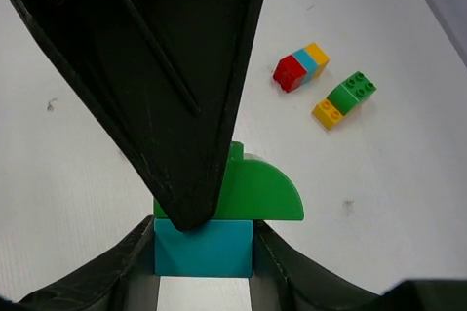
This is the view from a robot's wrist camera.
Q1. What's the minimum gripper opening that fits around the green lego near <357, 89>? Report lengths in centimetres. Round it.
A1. Somewhere near 3 centimetres.

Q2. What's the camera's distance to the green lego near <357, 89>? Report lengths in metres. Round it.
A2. It's about 0.45 metres away.

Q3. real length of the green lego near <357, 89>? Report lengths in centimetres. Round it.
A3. Looks like 5 centimetres.

